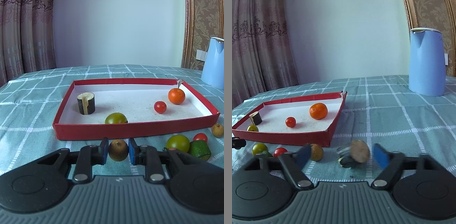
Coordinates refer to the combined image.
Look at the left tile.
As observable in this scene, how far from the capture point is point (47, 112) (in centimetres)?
25.8

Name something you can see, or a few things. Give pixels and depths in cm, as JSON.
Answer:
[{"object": "red tray", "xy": [137, 129], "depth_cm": 18.8}, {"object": "green chunk", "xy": [200, 149], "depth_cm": 14.1}, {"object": "longan", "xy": [218, 130], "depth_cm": 18.1}, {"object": "dark cane segment", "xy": [86, 103], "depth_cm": 23.8}, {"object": "red cherry tomato", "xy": [200, 137], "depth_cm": 16.8}, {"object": "green tomato", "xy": [116, 118], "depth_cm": 19.4}]

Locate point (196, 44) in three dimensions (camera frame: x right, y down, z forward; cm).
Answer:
(69.3, -55.7, 79.7)

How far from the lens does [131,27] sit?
3.066ft

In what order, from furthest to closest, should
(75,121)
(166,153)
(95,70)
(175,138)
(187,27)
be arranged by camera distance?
1. (187,27)
2. (95,70)
3. (75,121)
4. (175,138)
5. (166,153)

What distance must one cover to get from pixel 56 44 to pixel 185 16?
1225mm

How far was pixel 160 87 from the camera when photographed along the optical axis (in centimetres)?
35.4

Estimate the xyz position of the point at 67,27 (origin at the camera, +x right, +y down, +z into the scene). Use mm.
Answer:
(-434, -798, 989)

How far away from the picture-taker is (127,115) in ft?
0.823

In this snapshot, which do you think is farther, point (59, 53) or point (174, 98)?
point (59, 53)

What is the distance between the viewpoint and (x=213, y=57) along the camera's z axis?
40.2 centimetres

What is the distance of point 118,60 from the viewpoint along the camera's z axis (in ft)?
3.632

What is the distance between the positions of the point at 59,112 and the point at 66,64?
1.162m

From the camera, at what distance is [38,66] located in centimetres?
101.5

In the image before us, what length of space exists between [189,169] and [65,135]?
0.171 meters

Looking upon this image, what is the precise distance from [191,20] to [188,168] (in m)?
1.150

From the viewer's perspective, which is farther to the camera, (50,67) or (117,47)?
(50,67)

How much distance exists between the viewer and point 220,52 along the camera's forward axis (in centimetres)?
35.8
